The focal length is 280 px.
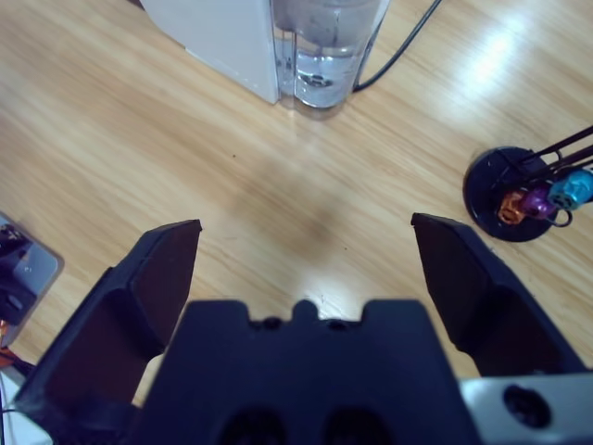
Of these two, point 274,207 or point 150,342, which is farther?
point 274,207

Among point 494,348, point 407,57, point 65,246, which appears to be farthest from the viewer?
point 407,57

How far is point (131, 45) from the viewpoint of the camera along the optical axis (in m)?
0.319

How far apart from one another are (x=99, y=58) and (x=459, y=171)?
439 millimetres

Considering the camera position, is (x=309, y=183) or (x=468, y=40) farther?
(x=468, y=40)

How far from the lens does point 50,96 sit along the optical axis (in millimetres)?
308

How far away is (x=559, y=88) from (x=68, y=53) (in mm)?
600

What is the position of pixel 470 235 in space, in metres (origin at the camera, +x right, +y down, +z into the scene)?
(0.053, 0.000, 0.088)

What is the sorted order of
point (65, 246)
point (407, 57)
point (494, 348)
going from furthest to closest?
point (407, 57), point (65, 246), point (494, 348)

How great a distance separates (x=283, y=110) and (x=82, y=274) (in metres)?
0.282

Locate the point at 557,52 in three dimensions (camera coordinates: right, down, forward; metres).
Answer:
(0.325, -0.236, 0.337)

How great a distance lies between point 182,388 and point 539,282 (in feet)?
1.264

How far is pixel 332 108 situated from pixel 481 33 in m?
0.223

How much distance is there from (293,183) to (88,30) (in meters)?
0.312

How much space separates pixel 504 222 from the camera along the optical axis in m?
0.298

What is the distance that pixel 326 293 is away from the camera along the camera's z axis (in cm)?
29.4

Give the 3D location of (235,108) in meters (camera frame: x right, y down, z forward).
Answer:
(-0.079, -0.146, 0.315)

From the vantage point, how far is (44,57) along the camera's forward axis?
31.3cm

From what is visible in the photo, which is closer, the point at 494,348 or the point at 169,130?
the point at 494,348

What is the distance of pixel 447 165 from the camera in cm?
31.6

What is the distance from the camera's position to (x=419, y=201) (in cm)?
31.0

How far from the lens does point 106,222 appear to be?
29.4 cm

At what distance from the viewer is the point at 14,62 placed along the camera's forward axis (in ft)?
1.021
